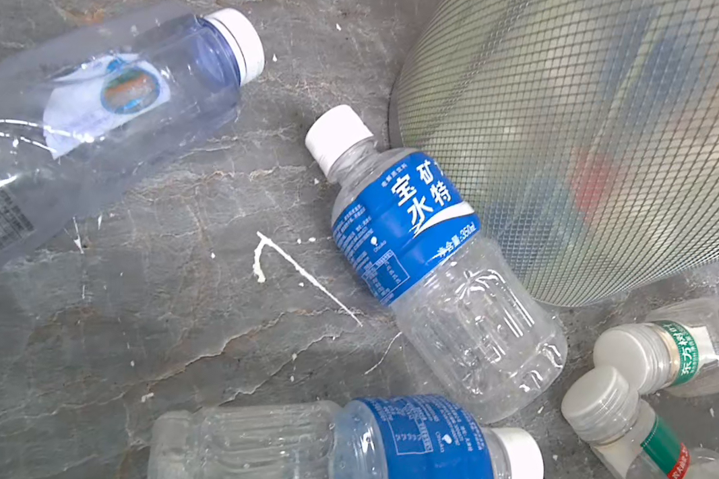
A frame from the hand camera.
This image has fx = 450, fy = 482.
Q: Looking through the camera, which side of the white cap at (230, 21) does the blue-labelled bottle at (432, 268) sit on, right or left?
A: Right.
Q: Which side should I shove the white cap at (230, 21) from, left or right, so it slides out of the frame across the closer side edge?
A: Right.
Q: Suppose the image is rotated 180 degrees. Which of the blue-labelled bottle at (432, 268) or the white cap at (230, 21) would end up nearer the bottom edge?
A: The white cap.
